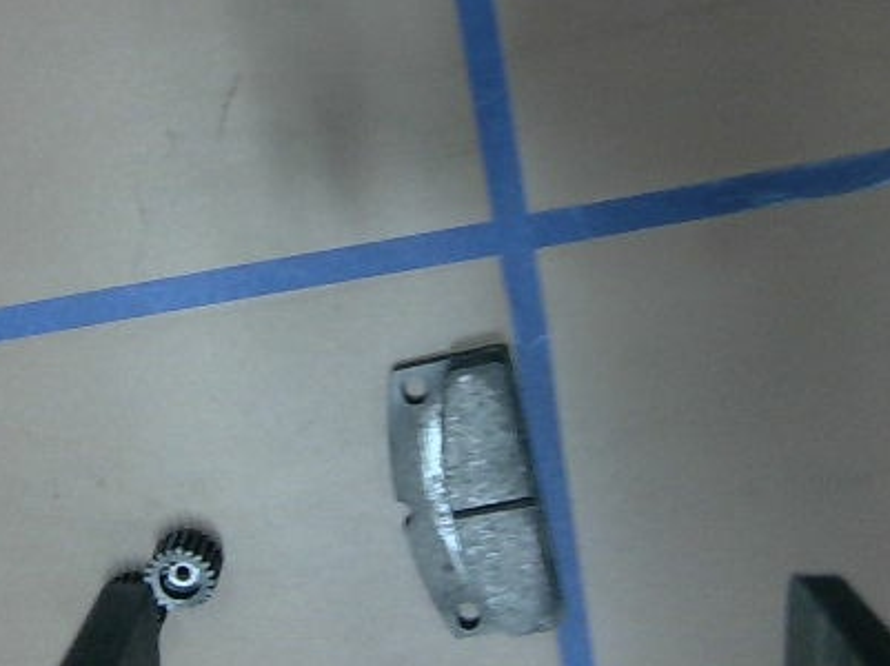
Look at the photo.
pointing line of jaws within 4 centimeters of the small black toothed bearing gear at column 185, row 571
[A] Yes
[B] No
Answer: B
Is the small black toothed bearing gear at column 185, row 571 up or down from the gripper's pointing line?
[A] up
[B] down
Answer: B
